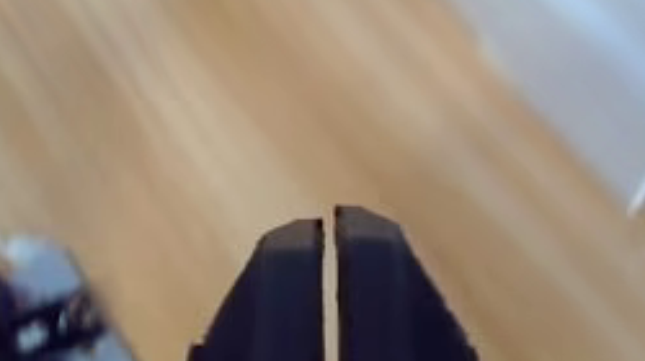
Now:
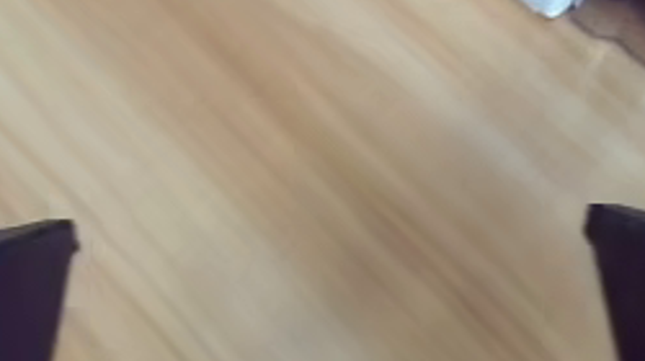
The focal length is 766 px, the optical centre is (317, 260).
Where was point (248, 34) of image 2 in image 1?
[413, 193]
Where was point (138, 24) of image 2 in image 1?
[336, 176]
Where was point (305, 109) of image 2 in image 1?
[448, 253]
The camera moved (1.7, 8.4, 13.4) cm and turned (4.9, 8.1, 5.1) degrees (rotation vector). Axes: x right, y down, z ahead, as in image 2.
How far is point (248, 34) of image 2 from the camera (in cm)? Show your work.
Match in image 1: (413, 193)
Lens distortion: small
Without the rotation = (413, 193) rotated by (-4.9, -8.1, -5.1) degrees = (301, 256)
Parallax in y = 256 − 34 = 222 px
Pixels from centre = 256 − 260 = -4 px
Depth = (focal length × move down − pixels from centre × move ahead) / parallax = (766 × 8.4 − (-4) × 13.4) / 222 = (6434.4 − (-53.6)) / 222 = 6488 / 222 = 29.2 cm
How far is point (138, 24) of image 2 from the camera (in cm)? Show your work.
Match in image 1: (336, 176)
Lens distortion: small
Without the rotation = (336, 176) rotated by (-4.9, -8.1, -5.1) degrees = (223, 245)
Parallax in y = 245 − 24 = 221 px
Pixels from centre = 245 − 260 = -15 px
Depth = (focal length × move down − pixels from centre × move ahead) / parallax = (766 × 8.4 − (-15) × 13.4) / 221 = (6434.4 − (-201)) / 221 = 6635.4 / 221 = 30.0 cm
